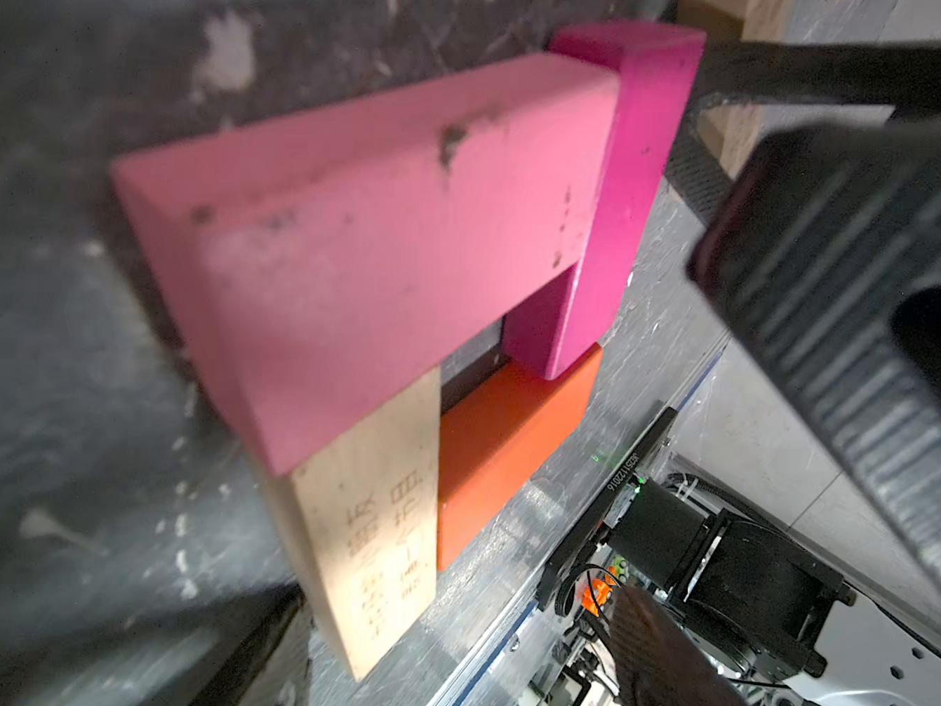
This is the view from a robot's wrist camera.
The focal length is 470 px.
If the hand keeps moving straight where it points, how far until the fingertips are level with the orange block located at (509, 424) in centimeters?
2.1 centimeters
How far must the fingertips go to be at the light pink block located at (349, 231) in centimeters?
8.2 centimeters
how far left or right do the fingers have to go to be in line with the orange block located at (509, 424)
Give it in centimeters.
right by 1.0 centimeters
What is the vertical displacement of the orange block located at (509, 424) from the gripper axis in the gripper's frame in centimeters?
up by 3.2 centimeters
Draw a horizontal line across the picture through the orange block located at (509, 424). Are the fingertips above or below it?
below
